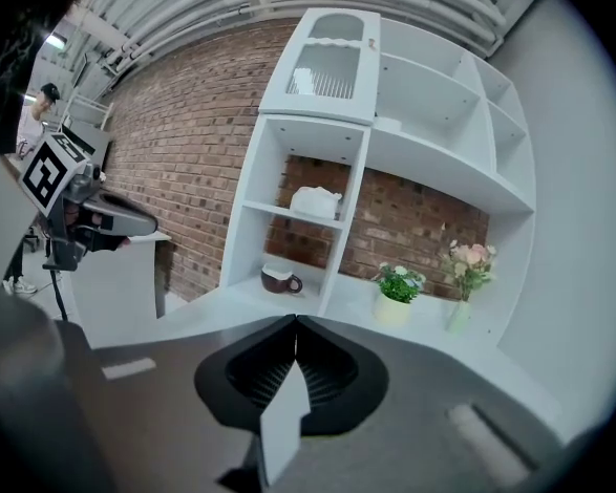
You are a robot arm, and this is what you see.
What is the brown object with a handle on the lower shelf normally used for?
Holding drinks
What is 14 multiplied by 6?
It's 84
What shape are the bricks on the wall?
The bricks are rectangular.
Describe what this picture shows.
A gripper faces a white shelving unit against a brick-patterned wall, with a brown and white cup, a white item and two flower arrangements on it, while a robot arm and a person are off to the left.
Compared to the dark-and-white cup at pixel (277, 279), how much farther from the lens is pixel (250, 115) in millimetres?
Pixel (250, 115) is 196 mm farther back.
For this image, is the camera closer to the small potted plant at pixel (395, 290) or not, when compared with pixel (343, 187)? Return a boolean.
True
